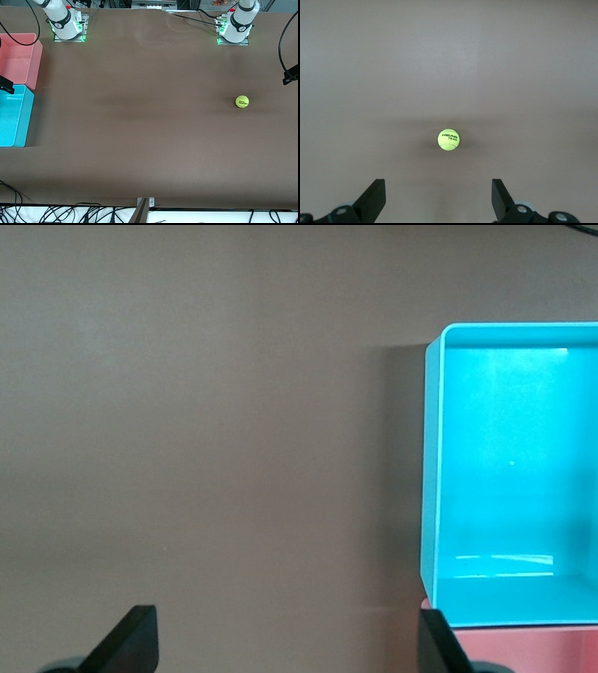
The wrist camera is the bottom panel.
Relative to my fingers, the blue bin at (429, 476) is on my right.
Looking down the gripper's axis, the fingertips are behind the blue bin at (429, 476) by 342 mm.
